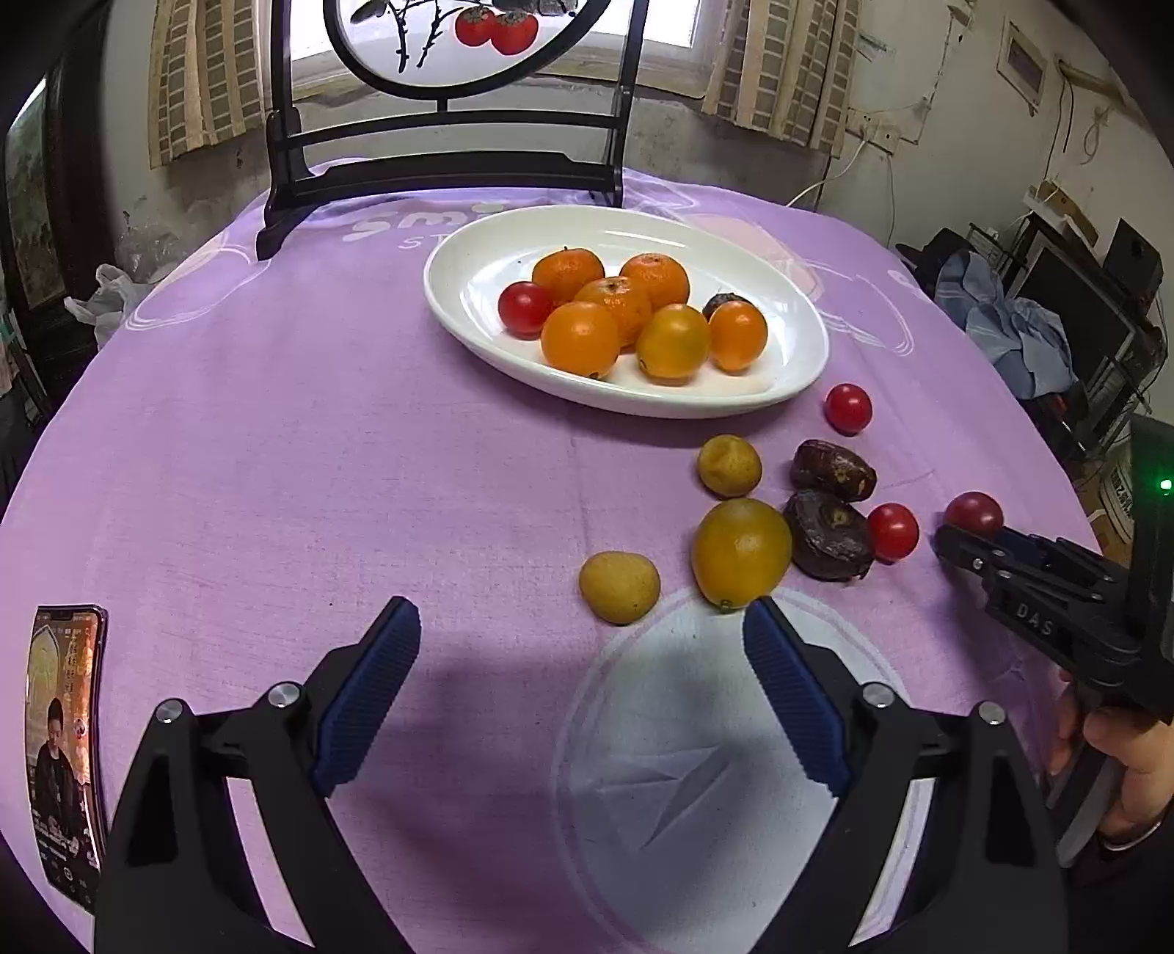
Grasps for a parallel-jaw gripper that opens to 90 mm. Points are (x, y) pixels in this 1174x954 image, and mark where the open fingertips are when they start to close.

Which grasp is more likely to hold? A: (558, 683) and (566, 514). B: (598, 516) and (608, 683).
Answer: B

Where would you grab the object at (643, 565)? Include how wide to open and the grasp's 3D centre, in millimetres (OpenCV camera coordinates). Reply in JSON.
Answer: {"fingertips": [[609, 652], [620, 544]], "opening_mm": 43, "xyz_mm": [12, 40, 157]}

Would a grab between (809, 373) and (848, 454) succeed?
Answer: No

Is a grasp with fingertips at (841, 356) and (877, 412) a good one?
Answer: No

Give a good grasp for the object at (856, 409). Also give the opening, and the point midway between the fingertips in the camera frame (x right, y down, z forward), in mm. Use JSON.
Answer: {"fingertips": [[829, 378], [866, 456]], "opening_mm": 68, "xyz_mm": [164, -42, 240]}

